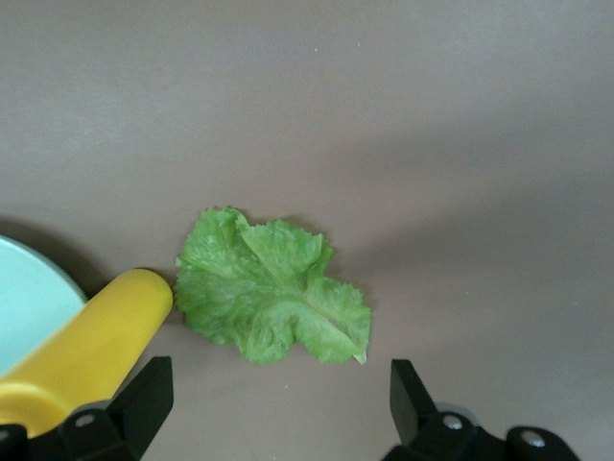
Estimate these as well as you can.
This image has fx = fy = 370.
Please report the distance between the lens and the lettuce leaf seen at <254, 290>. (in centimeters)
around 28.2 centimeters
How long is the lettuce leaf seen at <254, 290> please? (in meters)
around 0.152 meters
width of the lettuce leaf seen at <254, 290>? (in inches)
around 4.2 inches
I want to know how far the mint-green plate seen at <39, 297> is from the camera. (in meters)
around 0.279 meters
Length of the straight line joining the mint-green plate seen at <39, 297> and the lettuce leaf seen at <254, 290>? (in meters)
around 0.163 meters
